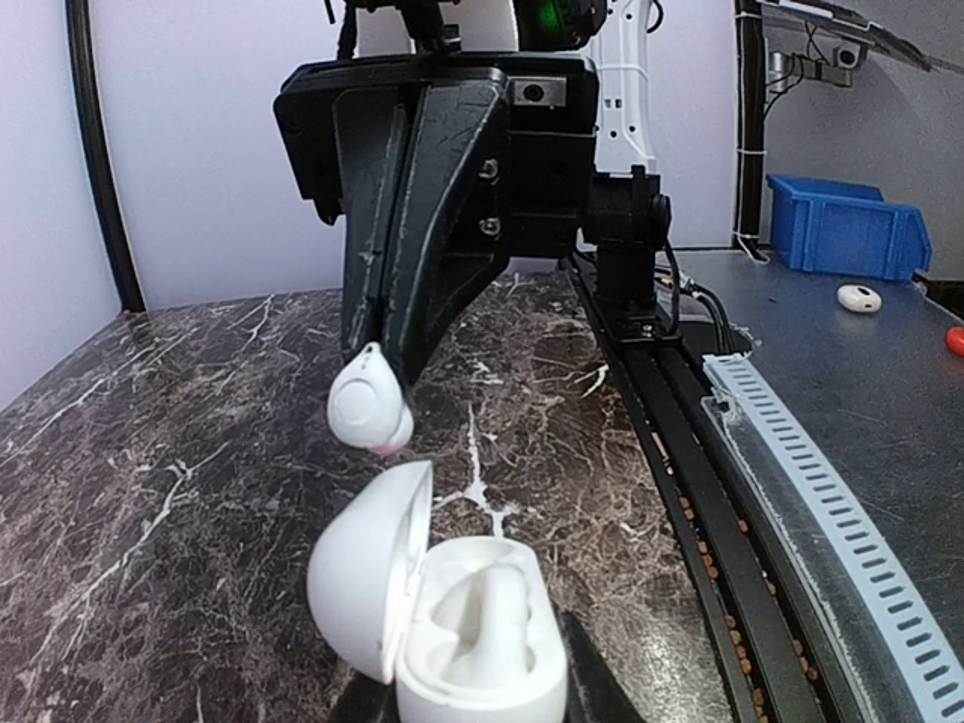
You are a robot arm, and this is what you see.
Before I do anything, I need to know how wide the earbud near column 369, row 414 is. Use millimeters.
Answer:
16 mm
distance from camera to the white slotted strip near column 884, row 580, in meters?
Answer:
0.197 m
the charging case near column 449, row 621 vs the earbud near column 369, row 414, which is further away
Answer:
The earbud
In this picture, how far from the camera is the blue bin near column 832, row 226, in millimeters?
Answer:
559 mm
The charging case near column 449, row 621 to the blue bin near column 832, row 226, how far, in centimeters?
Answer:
72.5 cm
